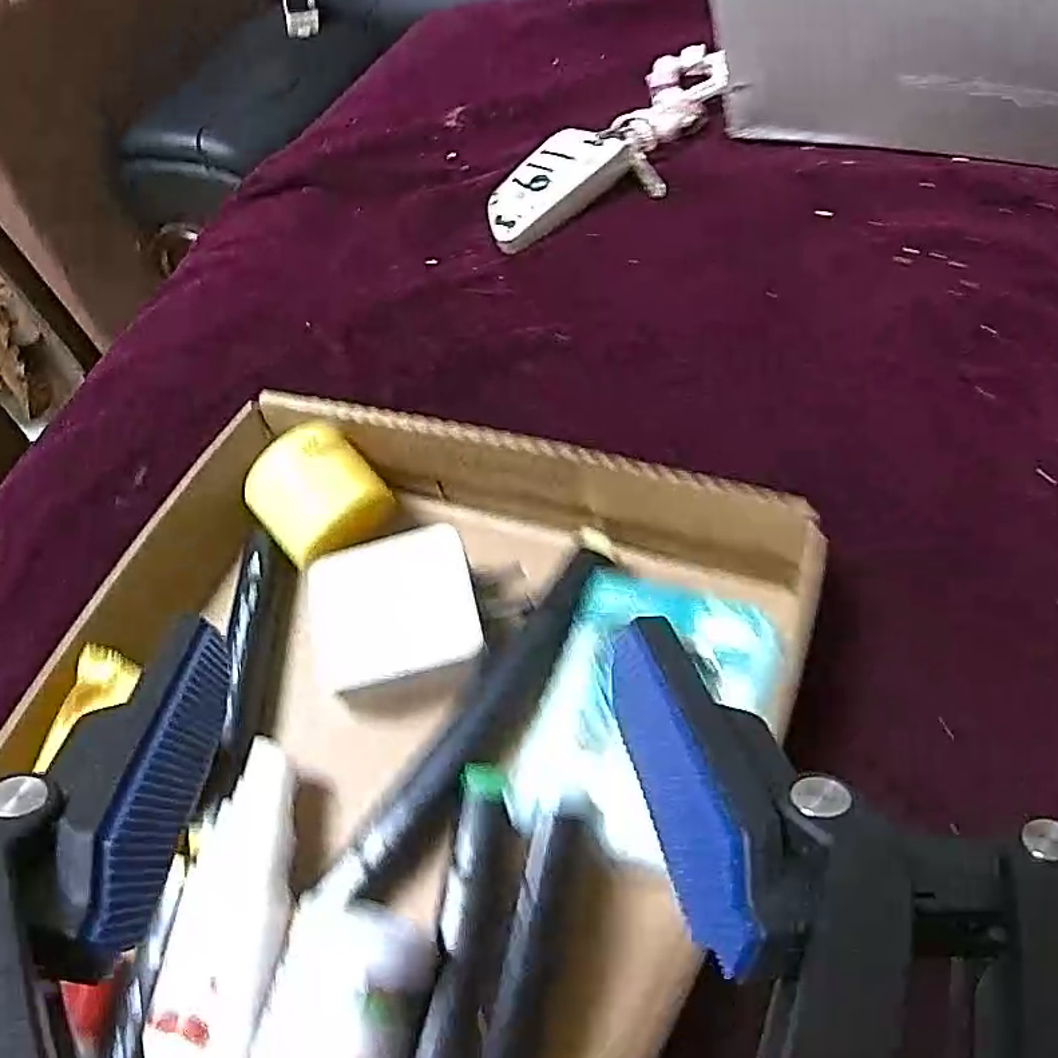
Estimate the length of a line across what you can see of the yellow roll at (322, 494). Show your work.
Real size: about 3.9 cm
Endpoints: (272, 537), (365, 458)
Apparent size = sqrt((365 - 272)^2 + (537 - 458)^2) = 122 px
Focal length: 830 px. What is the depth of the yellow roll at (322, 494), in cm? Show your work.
Depth = focal length * real size / apparent size = 830 * 3.9 / 122 = 26.5 cm
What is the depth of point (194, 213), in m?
1.252
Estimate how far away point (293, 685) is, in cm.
25.1
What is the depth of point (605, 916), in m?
0.177
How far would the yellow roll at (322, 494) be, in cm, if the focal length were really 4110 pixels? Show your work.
Depth = focal length * real size / apparent size = 4110 * 3.9 / 122 = 131.4 cm
